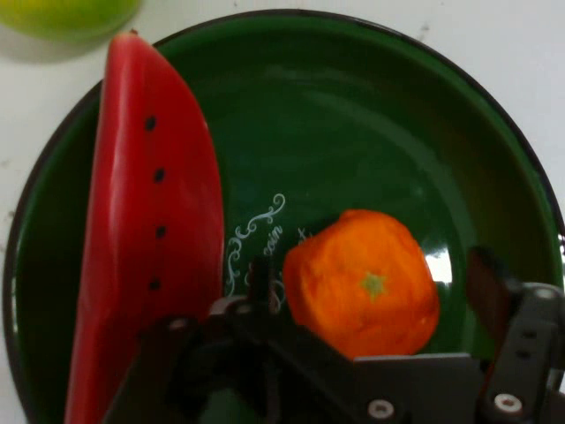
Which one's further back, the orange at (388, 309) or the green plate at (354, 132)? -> the green plate
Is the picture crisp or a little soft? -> A little soft
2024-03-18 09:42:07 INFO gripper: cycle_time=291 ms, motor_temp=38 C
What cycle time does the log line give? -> 291 ms
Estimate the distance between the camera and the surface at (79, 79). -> around 24.2 cm
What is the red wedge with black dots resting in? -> A green dish with a dark rim
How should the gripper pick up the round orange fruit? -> Close the fingers gently around its sides so it isn't squashed or rolled away.
